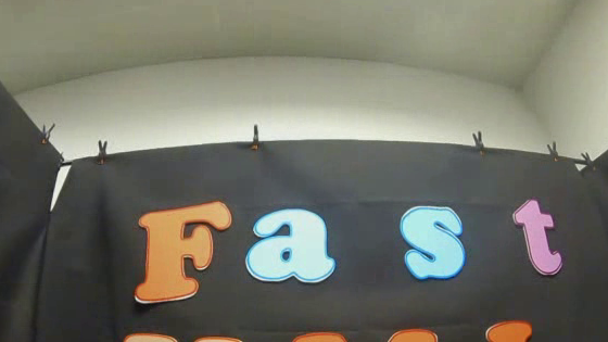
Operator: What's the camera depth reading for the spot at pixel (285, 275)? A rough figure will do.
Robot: 0.73 m
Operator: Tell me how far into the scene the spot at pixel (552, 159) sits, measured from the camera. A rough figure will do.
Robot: 0.95 m
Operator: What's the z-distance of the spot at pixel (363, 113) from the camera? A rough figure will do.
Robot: 1.79 m
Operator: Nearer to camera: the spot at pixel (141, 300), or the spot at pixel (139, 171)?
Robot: the spot at pixel (141, 300)
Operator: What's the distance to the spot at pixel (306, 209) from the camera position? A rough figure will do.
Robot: 0.84 m
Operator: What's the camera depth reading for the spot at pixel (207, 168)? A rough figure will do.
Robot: 0.94 m
